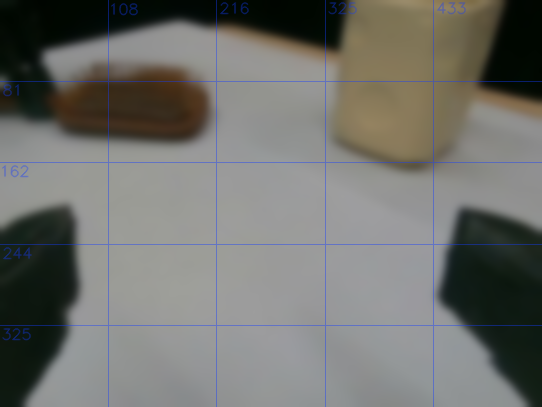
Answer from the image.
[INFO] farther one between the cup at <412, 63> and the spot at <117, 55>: spot at <117, 55>
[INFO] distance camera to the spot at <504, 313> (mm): 82
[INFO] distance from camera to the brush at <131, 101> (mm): 346
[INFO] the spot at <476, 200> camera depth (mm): 302
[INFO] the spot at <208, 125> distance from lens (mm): 378
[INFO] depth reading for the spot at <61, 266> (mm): 77
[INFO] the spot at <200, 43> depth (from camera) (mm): 585
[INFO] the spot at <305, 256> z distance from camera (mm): 247
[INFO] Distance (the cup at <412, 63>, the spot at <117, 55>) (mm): 385
